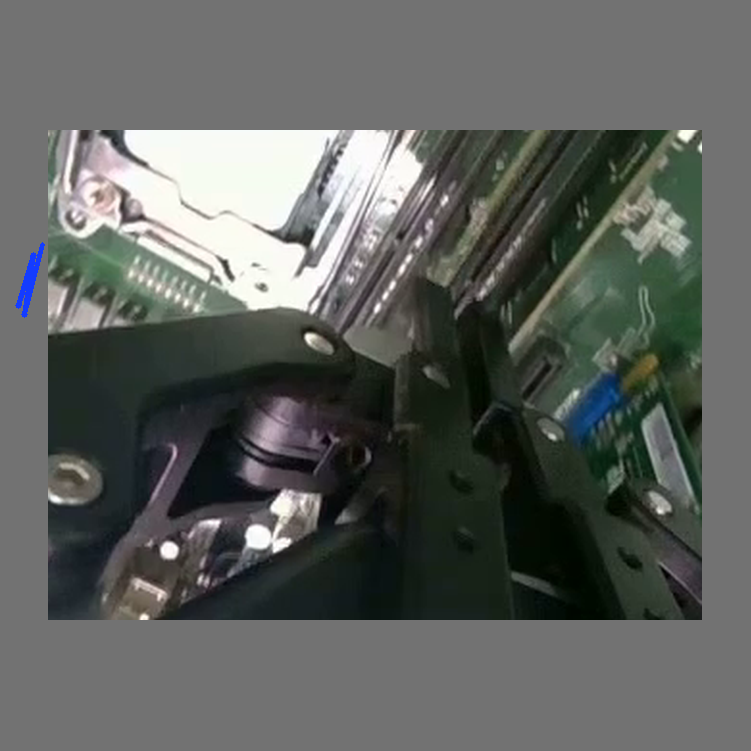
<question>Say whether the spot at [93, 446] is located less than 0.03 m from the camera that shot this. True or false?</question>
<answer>false</answer>
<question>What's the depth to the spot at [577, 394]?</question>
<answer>0.205 m</answer>
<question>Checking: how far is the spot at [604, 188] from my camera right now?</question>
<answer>0.165 m</answer>
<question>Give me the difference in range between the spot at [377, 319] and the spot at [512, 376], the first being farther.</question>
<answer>0.063 m</answer>
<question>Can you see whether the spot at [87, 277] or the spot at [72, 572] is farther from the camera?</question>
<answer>the spot at [87, 277]</answer>
